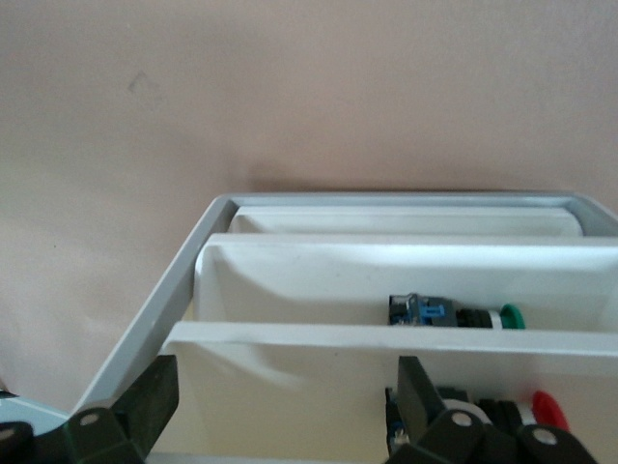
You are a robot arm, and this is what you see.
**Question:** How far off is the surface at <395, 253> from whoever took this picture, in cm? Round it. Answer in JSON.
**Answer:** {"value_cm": 22}

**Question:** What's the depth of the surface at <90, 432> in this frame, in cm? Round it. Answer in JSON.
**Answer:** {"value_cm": 10}

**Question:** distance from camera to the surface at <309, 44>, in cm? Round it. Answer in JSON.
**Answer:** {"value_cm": 25}

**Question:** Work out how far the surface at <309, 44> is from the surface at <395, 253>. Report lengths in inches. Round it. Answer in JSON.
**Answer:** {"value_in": 6}

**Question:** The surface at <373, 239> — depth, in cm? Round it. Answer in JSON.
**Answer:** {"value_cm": 23}

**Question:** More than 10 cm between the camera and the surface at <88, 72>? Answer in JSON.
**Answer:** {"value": true}

